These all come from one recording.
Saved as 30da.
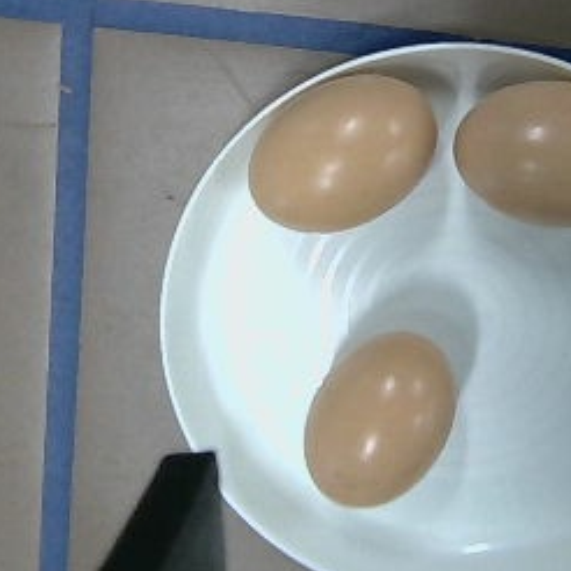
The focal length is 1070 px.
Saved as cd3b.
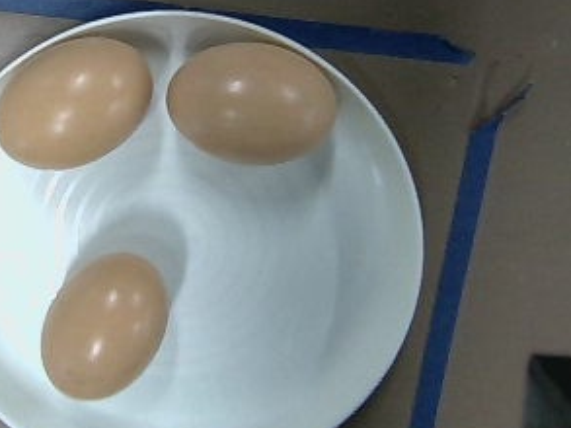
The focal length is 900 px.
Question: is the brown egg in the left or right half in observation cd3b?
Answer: left

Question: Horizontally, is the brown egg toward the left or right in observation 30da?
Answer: right

